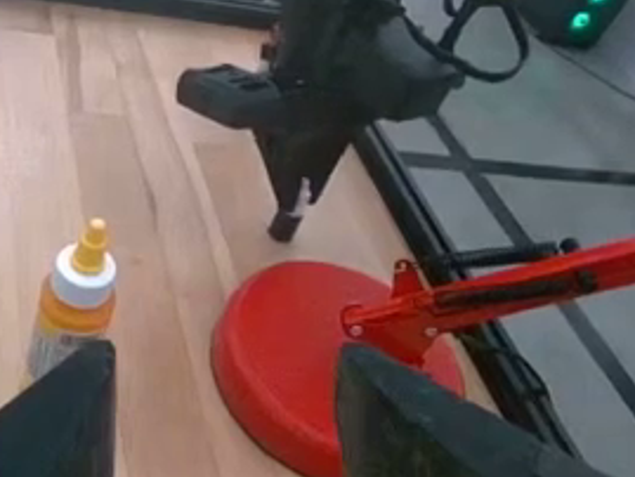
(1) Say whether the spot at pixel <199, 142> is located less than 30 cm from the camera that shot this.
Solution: No
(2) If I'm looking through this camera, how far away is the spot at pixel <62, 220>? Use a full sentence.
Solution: Measured from the camera, the spot at pixel <62, 220> is 47.3 cm away.
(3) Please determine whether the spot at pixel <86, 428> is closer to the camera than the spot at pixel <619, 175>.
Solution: Yes
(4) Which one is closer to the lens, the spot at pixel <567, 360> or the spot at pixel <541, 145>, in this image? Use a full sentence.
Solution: Depth-wise, of the spot at pixel <567, 360> and the spot at pixel <541, 145>, the nearer is the spot at pixel <567, 360>.
